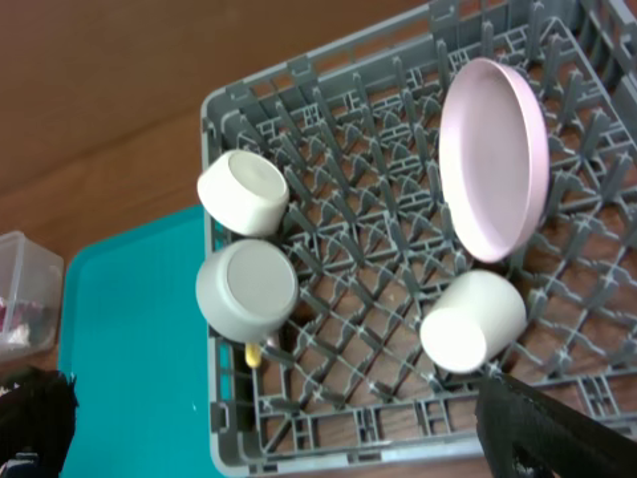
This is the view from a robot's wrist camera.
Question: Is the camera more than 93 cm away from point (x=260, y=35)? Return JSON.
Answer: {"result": false}

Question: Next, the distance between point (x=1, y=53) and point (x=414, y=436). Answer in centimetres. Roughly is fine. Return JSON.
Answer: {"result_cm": 77}

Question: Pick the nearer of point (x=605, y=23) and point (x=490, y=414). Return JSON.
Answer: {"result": "point (x=490, y=414)"}

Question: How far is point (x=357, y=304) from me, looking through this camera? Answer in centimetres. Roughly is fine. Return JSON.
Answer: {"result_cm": 52}

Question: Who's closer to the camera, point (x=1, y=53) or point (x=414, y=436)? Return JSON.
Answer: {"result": "point (x=414, y=436)"}

